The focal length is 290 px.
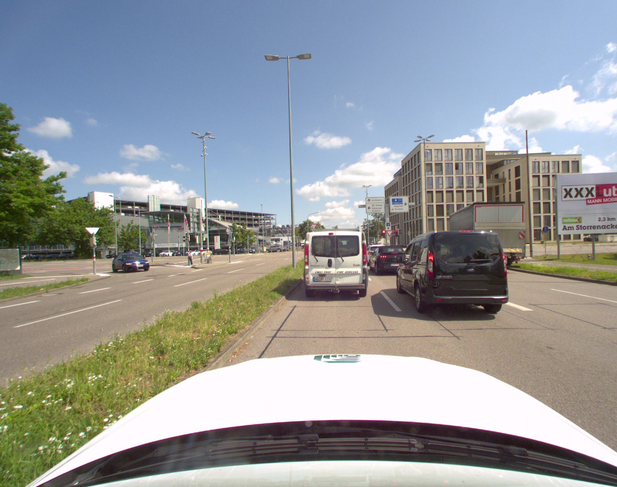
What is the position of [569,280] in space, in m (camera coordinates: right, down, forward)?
(10.74, 1.49, 10.85)

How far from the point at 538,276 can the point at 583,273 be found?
1.55 meters

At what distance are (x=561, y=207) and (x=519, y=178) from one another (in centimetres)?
7021

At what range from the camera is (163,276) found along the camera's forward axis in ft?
60.8

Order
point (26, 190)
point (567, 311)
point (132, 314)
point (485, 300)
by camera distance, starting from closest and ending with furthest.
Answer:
point (485, 300), point (567, 311), point (132, 314), point (26, 190)

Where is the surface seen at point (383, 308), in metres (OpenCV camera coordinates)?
(1.86, 1.56, 6.88)

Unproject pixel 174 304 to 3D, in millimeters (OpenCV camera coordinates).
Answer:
(-3667, 1679, 8362)

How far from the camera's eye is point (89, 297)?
11.2 meters

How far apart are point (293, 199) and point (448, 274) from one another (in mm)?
11855

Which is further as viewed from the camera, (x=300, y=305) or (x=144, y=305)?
(x=144, y=305)

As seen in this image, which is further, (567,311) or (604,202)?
(604,202)

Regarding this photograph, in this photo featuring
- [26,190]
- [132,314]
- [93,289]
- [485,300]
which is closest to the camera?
[485,300]

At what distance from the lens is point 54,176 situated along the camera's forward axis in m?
28.8

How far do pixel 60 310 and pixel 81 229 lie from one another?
62.6 meters

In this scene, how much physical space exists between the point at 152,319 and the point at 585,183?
26.3 m

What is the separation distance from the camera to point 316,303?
7602mm

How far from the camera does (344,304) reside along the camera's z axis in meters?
7.40

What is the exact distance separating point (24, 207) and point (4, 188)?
1.78 meters

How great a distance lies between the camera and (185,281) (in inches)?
583

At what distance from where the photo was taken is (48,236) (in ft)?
210

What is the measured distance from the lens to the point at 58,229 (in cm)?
5677

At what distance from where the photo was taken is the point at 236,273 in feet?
58.4

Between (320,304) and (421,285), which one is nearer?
(421,285)
